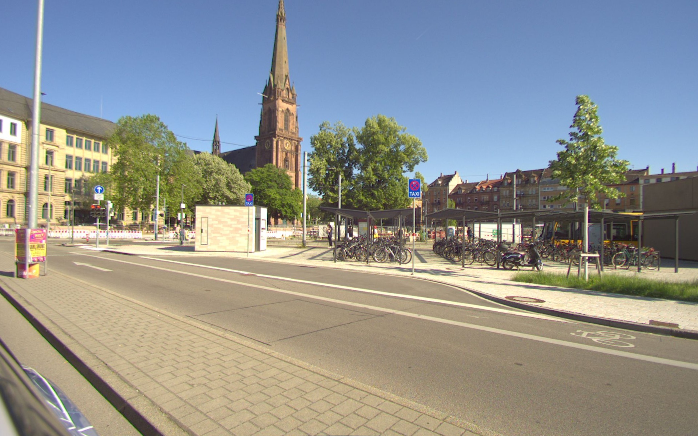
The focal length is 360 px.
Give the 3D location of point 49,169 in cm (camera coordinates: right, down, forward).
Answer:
(-5273, -829, 6513)

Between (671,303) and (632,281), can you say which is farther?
(632,281)

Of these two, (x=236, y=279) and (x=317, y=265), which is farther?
(x=317, y=265)

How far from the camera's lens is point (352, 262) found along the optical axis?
17358 millimetres

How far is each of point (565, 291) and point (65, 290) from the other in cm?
1180

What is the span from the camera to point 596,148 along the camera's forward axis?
1090cm

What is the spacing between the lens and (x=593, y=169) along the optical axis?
11158 millimetres

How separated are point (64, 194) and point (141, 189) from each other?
21.3 m

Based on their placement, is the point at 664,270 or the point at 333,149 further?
the point at 333,149

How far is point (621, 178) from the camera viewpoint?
10.8 meters

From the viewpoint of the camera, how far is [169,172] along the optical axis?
205 ft

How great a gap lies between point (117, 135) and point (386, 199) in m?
48.2

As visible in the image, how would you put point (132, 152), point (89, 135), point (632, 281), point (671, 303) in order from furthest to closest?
point (89, 135) > point (132, 152) > point (632, 281) > point (671, 303)

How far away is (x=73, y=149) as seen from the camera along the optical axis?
69681 millimetres

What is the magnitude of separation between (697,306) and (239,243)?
65.7ft

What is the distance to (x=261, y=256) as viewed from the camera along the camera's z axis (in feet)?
69.3

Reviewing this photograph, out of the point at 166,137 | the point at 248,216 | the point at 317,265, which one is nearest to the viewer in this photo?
the point at 317,265

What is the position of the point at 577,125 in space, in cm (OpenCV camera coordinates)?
(746, -284, 1156)

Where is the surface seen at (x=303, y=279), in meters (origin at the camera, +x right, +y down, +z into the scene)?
(-1.25, 1.91, 11.44)

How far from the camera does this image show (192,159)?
240ft

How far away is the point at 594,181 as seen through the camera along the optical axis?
10403 millimetres

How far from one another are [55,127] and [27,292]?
251ft

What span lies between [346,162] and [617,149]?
56.2 metres
